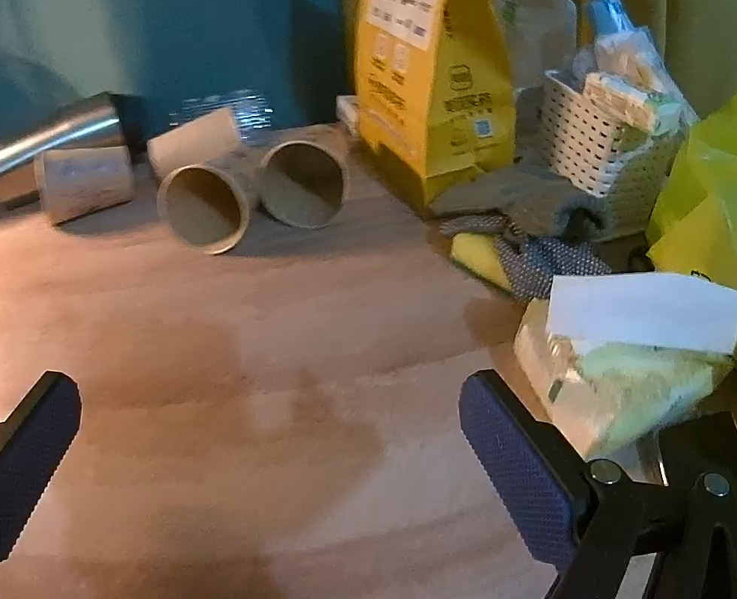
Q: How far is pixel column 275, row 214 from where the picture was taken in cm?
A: 36.4 cm
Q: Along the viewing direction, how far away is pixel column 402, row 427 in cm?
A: 24.8 cm
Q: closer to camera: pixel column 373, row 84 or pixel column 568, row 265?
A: pixel column 568, row 265
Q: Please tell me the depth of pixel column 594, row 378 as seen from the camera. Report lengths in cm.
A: 21.3 cm
